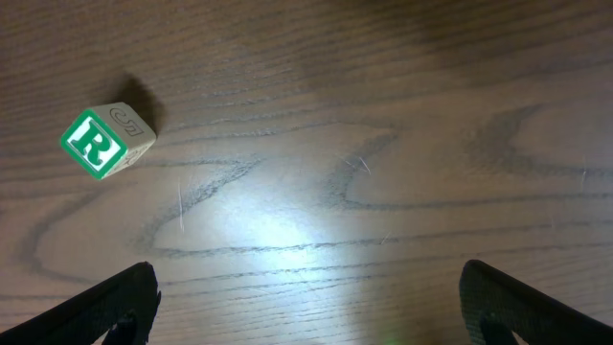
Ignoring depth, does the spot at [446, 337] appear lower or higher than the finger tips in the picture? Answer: lower
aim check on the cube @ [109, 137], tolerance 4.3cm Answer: no
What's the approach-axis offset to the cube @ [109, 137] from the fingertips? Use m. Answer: 0.083
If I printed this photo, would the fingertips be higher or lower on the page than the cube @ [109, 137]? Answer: lower
